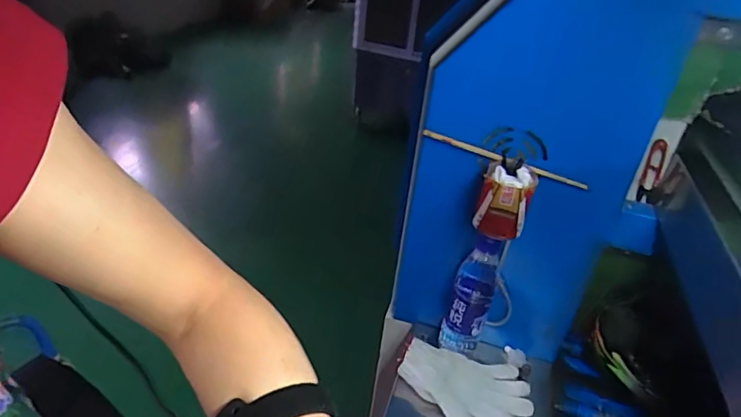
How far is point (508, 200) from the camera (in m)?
0.63
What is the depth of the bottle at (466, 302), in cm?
77.2
